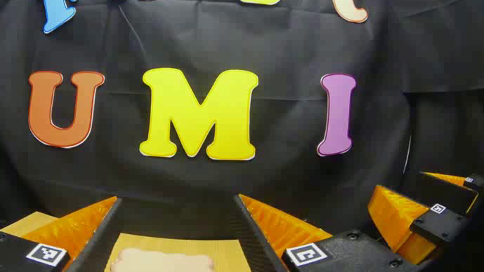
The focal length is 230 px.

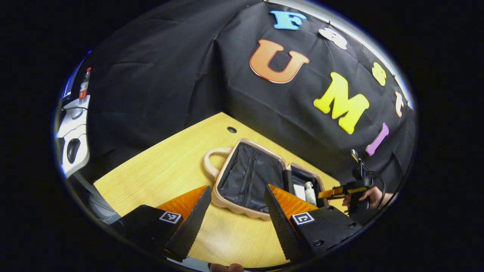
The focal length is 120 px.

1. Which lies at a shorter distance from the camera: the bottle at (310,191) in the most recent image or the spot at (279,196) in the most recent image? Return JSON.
{"value": "spot at (279,196) in the most recent image"}
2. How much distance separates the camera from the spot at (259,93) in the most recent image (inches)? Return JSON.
{"value_in": 24.6}
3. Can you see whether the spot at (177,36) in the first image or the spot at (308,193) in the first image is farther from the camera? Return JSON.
{"value": "spot at (308,193) in the first image"}
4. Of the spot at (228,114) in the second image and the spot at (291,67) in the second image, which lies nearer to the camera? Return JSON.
{"value": "spot at (291,67) in the second image"}
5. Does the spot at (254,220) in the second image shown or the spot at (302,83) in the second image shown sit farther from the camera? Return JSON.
{"value": "spot at (302,83) in the second image shown"}
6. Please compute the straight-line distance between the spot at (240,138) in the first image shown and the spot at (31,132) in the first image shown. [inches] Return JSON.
{"value_in": 26.7}
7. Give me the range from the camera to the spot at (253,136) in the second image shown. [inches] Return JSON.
{"value_in": 27.0}
